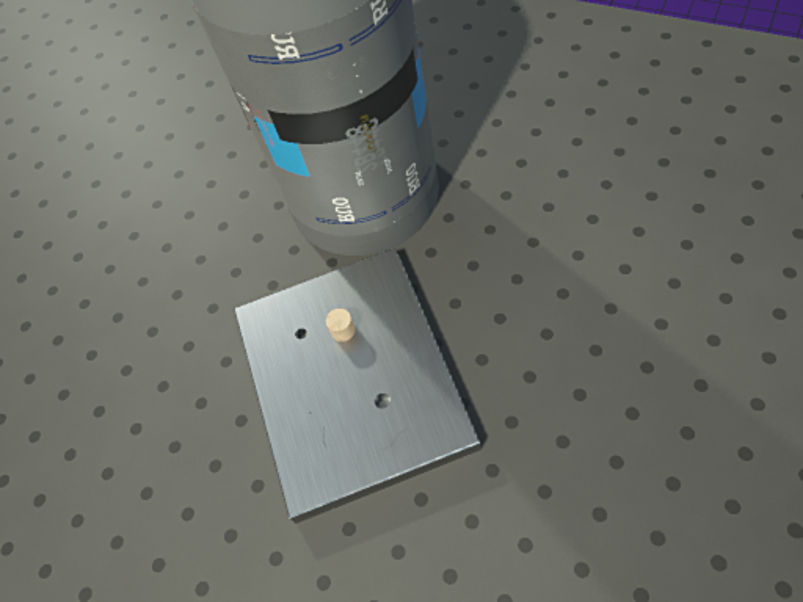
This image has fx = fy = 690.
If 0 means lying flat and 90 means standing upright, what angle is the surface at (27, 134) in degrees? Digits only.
0
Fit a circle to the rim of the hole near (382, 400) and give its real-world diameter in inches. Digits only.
0.2
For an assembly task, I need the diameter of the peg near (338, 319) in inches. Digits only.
0.4
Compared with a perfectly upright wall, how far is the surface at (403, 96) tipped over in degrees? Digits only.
0
